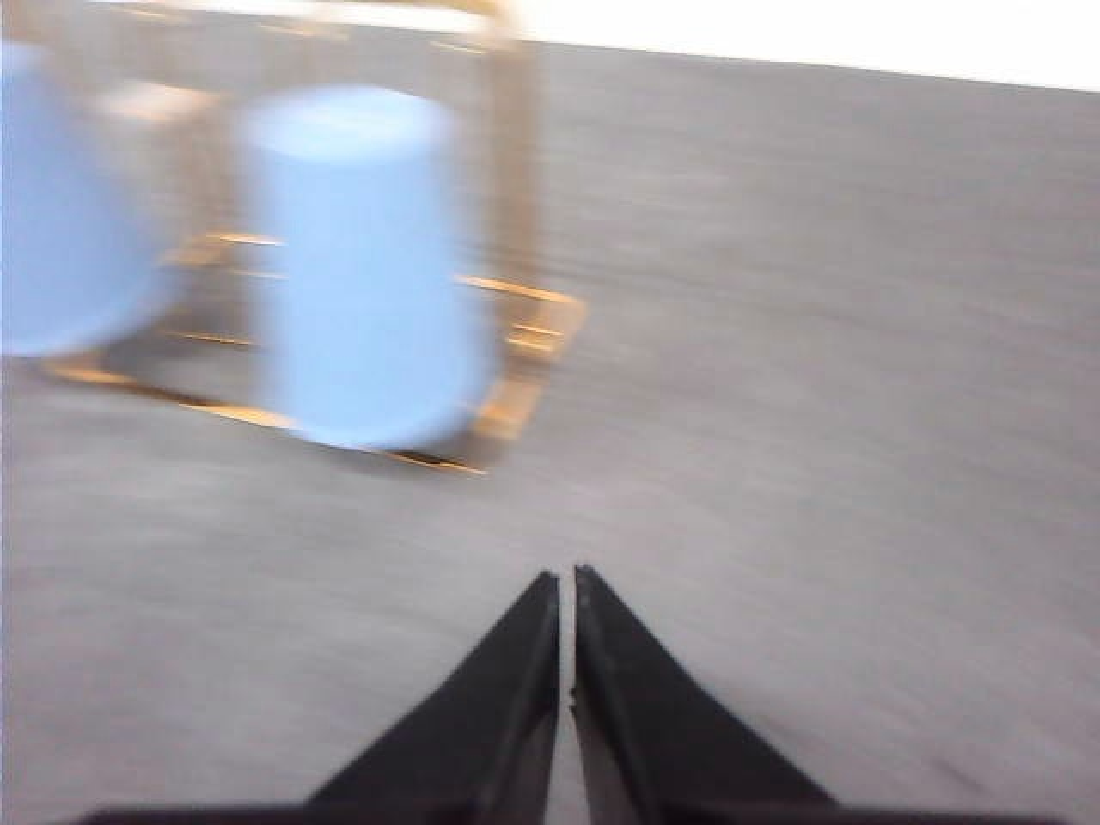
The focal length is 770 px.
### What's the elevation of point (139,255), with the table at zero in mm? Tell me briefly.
Its height is 64 millimeters.

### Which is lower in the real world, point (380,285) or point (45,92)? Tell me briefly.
Point (380,285) is lower.

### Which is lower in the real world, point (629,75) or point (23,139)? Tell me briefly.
Point (629,75) is lower.

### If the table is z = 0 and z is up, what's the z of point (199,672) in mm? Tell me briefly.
Its height is 0 millimeters.

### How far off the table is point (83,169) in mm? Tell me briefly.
Its height is 104 millimeters.

